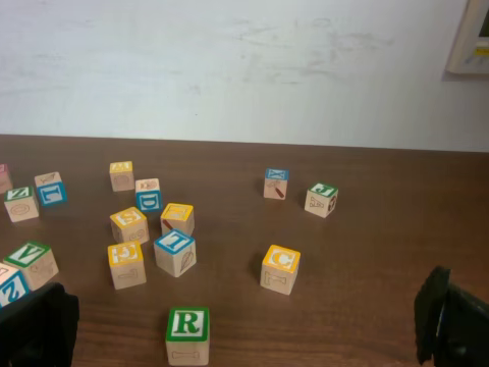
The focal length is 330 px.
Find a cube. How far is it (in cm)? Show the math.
Pixel: (280, 263)
Opposite edges: (273, 289), (286, 247)
Size in the image = √((286 − 273)² + (289 − 247)²) = 44 px
Real size ≈ 4.1 cm
Depth = focal length × real size ÷ size in the image = 330 × 4.1 ÷ 44 = 30.7 cm
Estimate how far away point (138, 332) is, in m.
0.27
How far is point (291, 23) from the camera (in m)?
0.52
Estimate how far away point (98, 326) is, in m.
0.28
